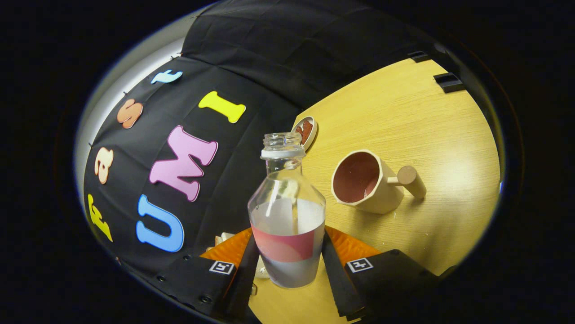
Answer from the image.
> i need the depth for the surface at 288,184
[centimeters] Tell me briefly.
Seen from the camera, the surface at 288,184 lies at a depth of 10.0 cm.
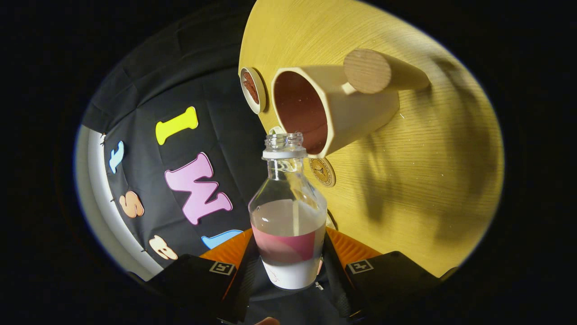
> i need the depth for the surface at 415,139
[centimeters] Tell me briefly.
Seen from the camera, the surface at 415,139 lies at a depth of 13.3 cm.
